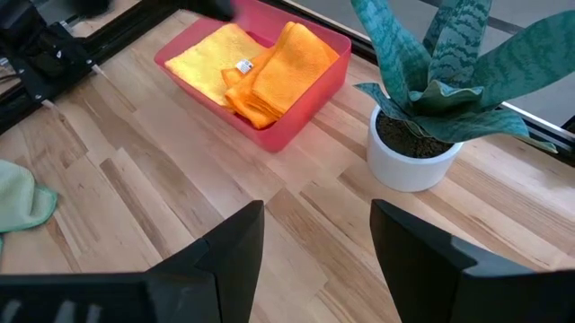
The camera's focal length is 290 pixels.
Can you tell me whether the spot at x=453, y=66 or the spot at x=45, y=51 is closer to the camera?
spot at x=453, y=66

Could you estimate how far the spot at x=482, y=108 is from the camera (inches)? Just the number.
9.0

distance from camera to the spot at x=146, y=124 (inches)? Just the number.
18.6

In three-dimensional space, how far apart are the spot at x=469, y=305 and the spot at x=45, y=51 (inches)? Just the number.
27.4

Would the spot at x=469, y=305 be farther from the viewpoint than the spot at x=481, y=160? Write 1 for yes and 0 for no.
0

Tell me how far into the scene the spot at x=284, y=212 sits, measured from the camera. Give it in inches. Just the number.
14.3

